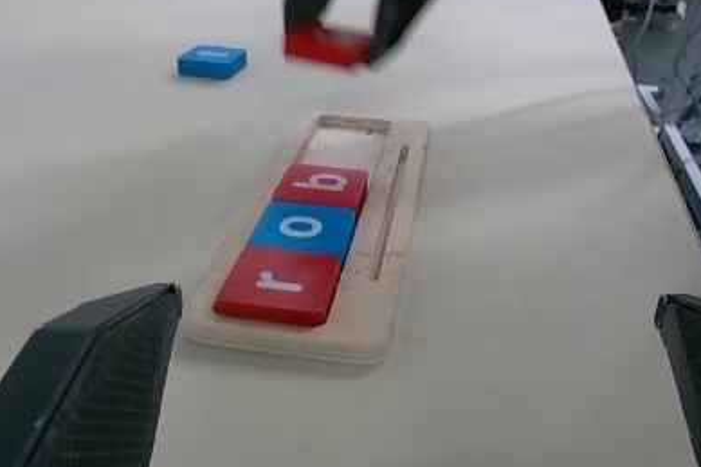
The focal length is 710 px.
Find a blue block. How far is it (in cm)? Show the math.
Location: (208, 62)
Edges: (179, 62), (245, 62)
Size in the image = 245 - 179 = 66 px
Physical size ~ 3.4 cm
Depth = focal length * physical size / size in the image = 710 * 3.4 / 66 = 36.6 cm
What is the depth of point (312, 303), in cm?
19.2
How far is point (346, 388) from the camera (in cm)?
17.9
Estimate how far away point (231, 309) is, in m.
0.191
